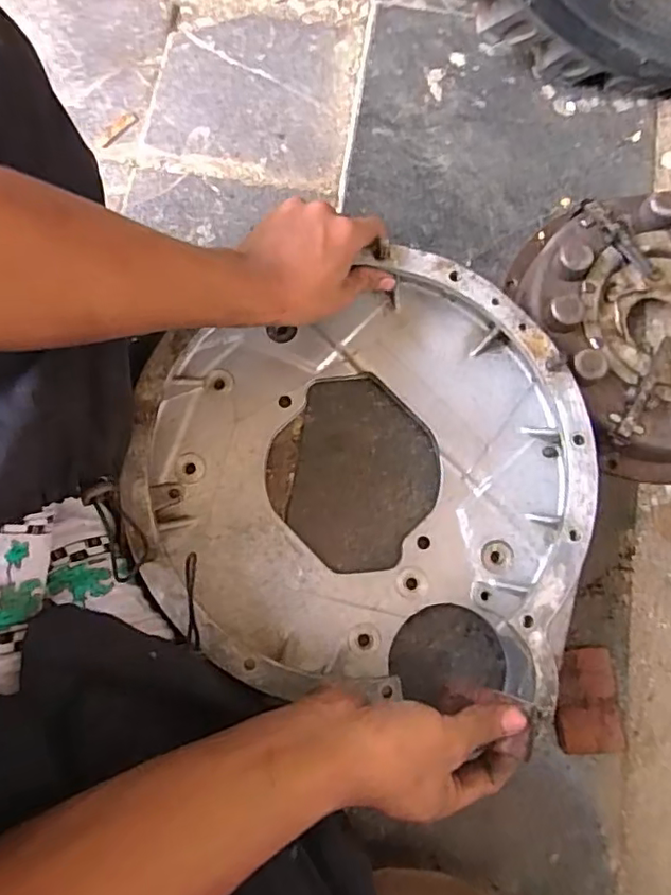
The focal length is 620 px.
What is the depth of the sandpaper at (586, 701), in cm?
49.3
